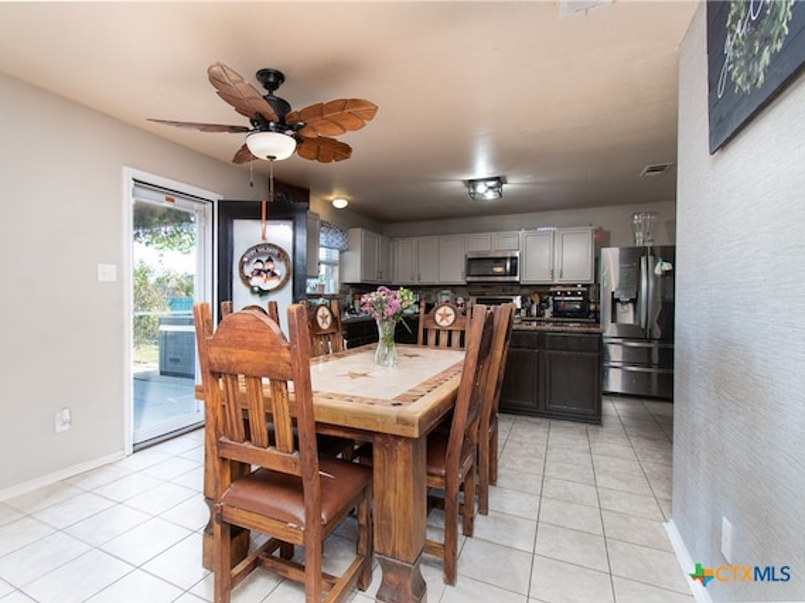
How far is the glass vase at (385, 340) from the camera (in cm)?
224.8
